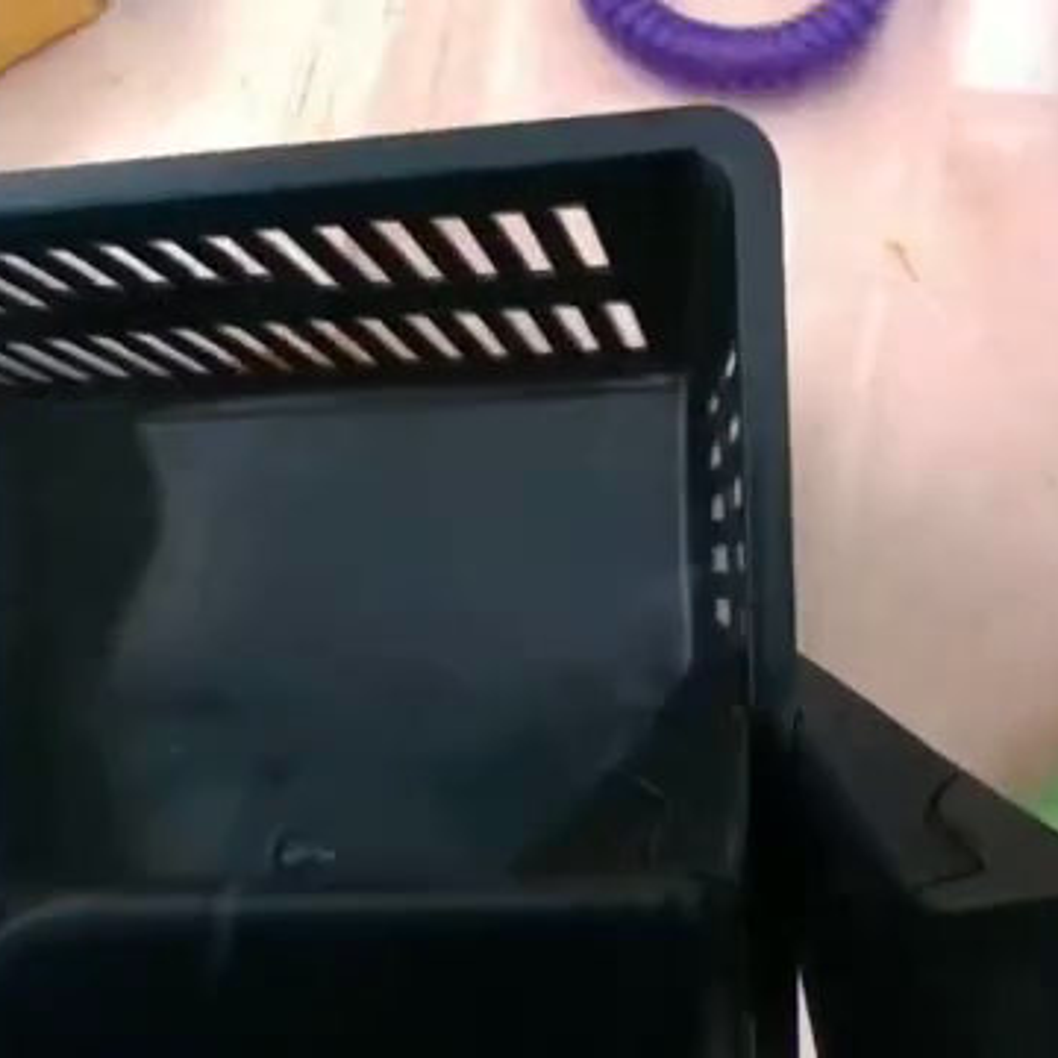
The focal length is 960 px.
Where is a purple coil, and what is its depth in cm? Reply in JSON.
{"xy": [771, 57], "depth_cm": 14.4}
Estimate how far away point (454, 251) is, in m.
0.11
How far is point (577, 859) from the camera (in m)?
0.06
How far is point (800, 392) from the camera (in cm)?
14.6
